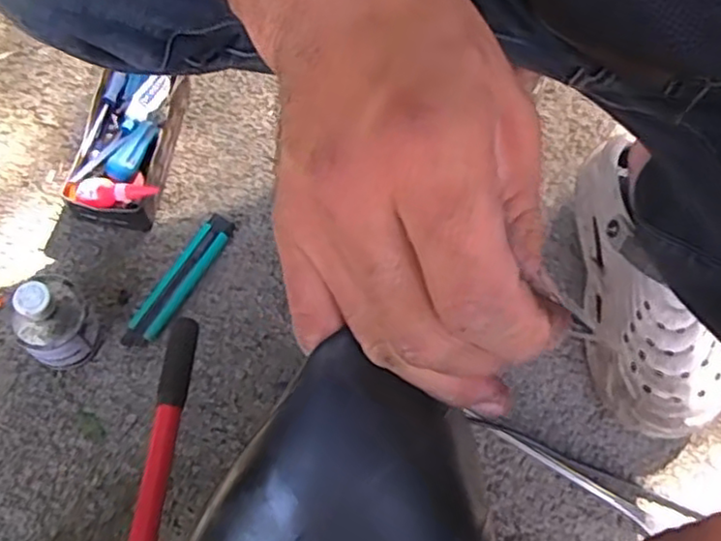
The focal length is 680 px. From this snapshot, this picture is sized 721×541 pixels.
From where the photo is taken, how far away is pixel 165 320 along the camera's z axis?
62.3 centimetres

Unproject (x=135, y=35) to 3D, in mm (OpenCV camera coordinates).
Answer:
(-136, -141, 395)

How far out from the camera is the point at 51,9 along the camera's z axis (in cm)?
37.4

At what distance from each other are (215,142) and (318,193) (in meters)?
0.550

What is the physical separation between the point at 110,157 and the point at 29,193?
0.104 m

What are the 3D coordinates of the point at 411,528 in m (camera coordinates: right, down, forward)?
(0.014, 0.077, 0.204)

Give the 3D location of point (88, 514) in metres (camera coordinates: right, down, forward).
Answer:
(-0.234, 0.208, 0.558)

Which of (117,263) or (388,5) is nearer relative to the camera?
(388,5)

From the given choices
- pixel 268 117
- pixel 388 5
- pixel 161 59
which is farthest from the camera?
pixel 268 117

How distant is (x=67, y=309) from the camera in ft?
1.778

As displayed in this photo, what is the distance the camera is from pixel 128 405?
0.596 m

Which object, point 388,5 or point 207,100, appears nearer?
point 388,5

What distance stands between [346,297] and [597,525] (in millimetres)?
512

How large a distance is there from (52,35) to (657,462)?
0.613 meters

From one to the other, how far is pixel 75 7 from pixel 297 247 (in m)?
0.259

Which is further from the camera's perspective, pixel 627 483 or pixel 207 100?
pixel 207 100

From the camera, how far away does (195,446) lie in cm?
59.2

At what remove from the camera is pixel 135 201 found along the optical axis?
630 millimetres

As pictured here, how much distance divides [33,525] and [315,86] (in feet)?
1.665

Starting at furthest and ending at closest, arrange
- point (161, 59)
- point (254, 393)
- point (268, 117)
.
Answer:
point (268, 117) > point (254, 393) > point (161, 59)

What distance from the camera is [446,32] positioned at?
0.202 m

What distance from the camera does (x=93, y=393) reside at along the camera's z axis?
0.596 meters

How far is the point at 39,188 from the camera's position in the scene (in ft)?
2.165
